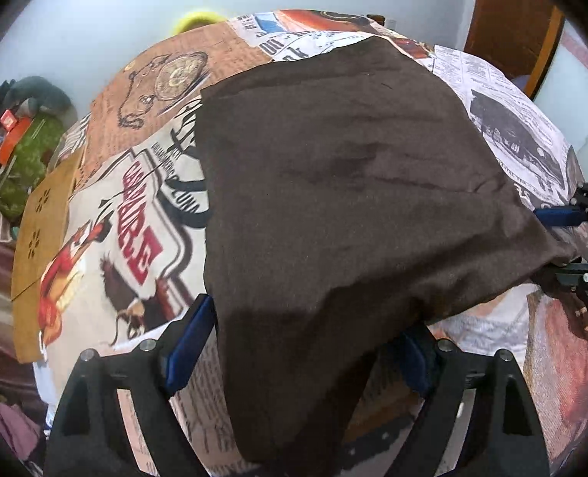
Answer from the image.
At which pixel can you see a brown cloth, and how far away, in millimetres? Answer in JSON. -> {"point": [333, 187], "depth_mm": 128}
